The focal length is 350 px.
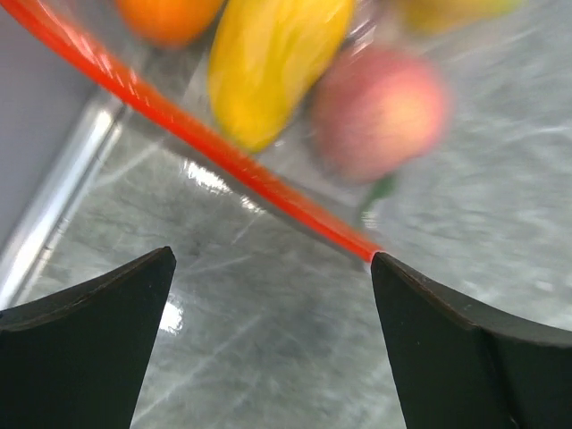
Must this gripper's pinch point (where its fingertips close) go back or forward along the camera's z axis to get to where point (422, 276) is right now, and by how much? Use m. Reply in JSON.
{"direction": "back", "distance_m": 0.034}

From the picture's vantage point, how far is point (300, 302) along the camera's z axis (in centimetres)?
23.6

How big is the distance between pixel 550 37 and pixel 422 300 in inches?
11.32

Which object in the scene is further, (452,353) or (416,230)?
(416,230)

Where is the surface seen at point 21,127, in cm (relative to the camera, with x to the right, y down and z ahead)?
(-15.1, -5.1, 19.9)

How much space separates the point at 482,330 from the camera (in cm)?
7.2

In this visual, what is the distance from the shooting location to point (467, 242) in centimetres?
25.9

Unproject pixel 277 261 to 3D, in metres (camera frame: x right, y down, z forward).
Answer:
(-0.005, 0.030, 0.232)

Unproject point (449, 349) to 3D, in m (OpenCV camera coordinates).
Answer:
(0.038, 0.031, 0.080)

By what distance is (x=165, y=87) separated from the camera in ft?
0.707

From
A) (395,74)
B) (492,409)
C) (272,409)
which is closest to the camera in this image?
(492,409)

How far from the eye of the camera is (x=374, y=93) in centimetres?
16.1

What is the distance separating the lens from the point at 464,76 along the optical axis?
0.832 ft

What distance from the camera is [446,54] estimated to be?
0.250 m

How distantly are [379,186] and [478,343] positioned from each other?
18.5 centimetres

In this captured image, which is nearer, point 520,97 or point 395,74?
point 395,74

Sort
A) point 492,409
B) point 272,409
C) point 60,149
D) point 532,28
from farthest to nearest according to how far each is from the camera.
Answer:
point 532,28, point 272,409, point 60,149, point 492,409

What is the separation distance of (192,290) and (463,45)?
10.14 inches

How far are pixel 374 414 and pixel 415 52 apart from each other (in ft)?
0.854

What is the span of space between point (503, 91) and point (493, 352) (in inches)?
10.35

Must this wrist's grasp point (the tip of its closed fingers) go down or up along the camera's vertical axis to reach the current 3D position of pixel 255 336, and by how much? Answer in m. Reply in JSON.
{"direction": "down", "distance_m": 0.062}

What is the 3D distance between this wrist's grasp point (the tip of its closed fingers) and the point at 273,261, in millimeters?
83

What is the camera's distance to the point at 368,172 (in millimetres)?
184

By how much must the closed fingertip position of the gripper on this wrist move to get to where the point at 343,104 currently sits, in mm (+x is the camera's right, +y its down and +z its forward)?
(35, -73, 22)

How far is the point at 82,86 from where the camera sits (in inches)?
8.16

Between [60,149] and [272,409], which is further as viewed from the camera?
[272,409]

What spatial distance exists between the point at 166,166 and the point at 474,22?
24.2 centimetres
